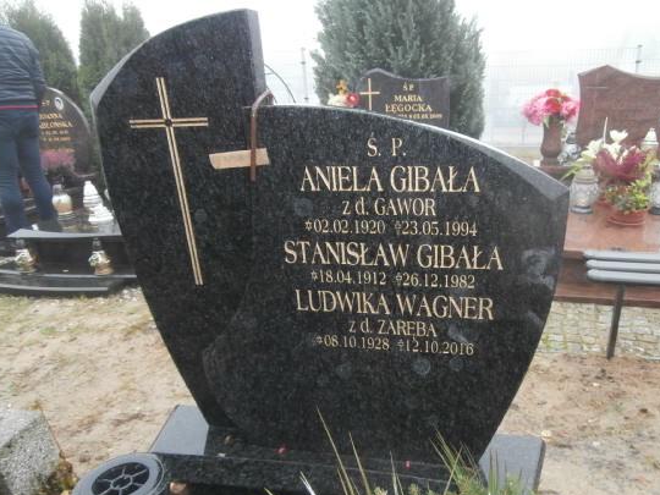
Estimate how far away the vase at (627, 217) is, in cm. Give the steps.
Endpoints: (608, 216), (645, 218)
Real span: about 23.3 cm
Span in pixels = sqrt((645 - 608)^2 + (218 - 216)^2) = 37 px
Focal length: about 540 px
Depth = focal length * real span / span in pixels = 540 * 23.3 / 37 = 340.1 cm
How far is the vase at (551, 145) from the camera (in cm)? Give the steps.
Endpoints: (552, 117), (550, 167)
Real span: about 39.3 cm
Span in pixels = sqrt((552 - 550)^2 + (167 - 117)^2) = 50 px
Depth = focal length * real span / span in pixels = 540 * 39.3 / 50 = 424.4 cm
